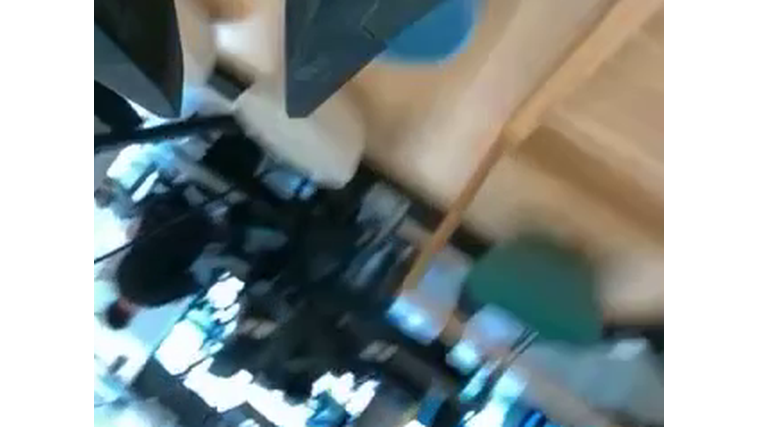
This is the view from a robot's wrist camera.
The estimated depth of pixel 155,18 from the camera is 8.3 cm.
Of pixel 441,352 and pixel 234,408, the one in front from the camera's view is pixel 441,352.
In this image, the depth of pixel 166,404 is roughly 378.3 cm.
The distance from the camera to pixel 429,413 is 108.9 cm.
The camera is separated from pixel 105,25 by 6.6 cm.
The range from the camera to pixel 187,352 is 386.8 cm.
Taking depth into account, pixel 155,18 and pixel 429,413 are 108.5 cm apart.
